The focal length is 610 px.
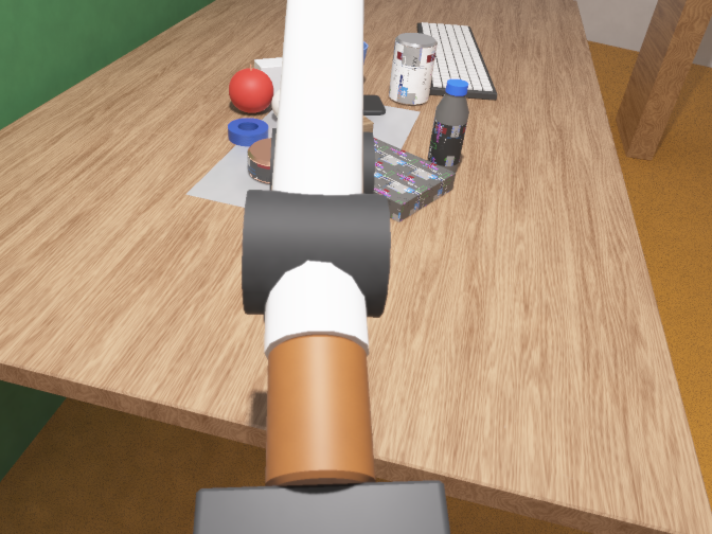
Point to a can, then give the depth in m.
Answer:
(412, 68), 1.074 m

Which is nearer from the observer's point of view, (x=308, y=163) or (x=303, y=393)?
(x=303, y=393)

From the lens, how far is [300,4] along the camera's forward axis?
45.5 cm

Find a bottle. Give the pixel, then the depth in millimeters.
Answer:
(449, 126), 871 millimeters

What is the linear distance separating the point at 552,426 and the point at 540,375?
0.202ft

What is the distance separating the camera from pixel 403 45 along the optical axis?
3.473 feet

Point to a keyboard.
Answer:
(458, 60)

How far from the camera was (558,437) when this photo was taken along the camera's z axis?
548 mm

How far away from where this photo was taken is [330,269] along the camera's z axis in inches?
13.94

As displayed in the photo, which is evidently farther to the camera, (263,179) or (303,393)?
(263,179)

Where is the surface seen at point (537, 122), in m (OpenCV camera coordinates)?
(0.321, -0.256, 1.102)

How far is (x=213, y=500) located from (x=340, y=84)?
0.277 meters

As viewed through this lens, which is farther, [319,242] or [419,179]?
[419,179]

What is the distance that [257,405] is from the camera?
54.5cm

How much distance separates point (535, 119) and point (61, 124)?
0.804 m

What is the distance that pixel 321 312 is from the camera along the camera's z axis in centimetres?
33.8

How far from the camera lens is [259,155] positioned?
848 mm

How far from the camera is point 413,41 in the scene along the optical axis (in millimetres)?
1062

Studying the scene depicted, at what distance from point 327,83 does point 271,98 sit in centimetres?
64.1

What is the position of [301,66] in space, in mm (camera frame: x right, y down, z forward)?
(-38, -140, 427)
